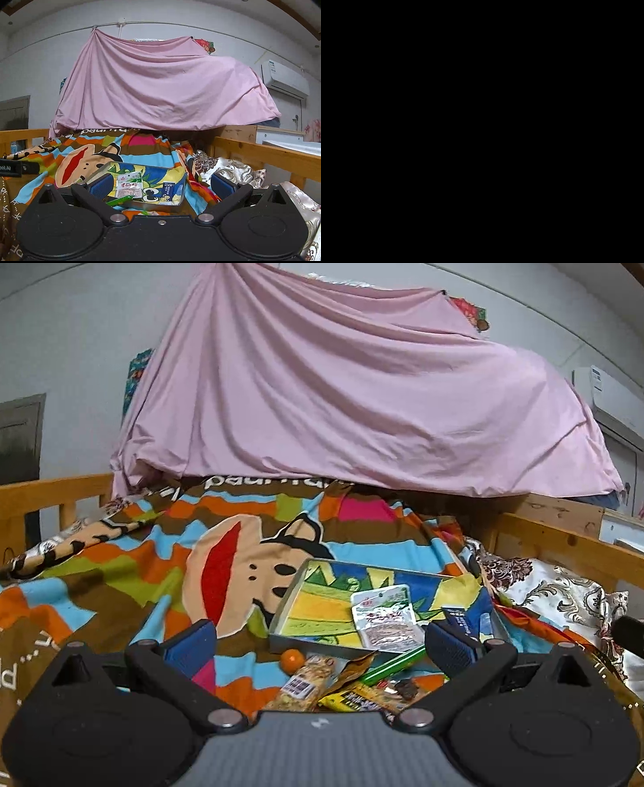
Input: How far back from the lens is the pink sheet seen at (x=341, y=413), in cm?
Output: 87.4
Input: Determine the distance from the white snack packet seen at (x=385, y=613) to the shallow tray seen at (x=290, y=598). I need it in cm.
Output: 16.0
Input: Which has the larger depth value, the grain bar seen at (x=305, y=680) or the shallow tray seen at (x=290, y=598)?
Output: shallow tray
